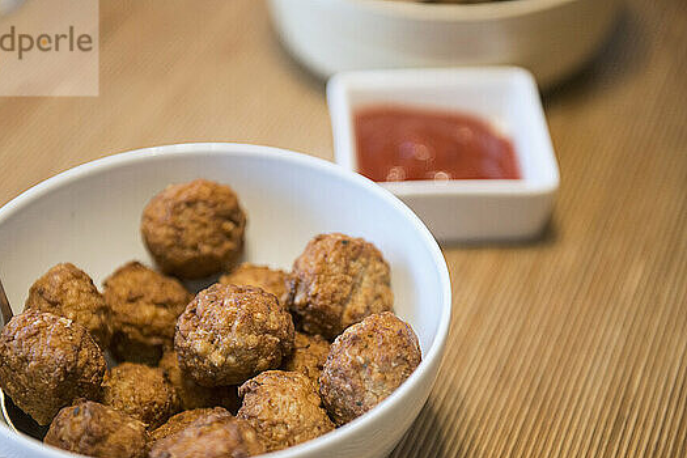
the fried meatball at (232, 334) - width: 3.6 centimetres.
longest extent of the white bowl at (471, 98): 10.1 centimetres.
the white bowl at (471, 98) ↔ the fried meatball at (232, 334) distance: 21.5 centimetres.
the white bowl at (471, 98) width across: 7.2 centimetres.
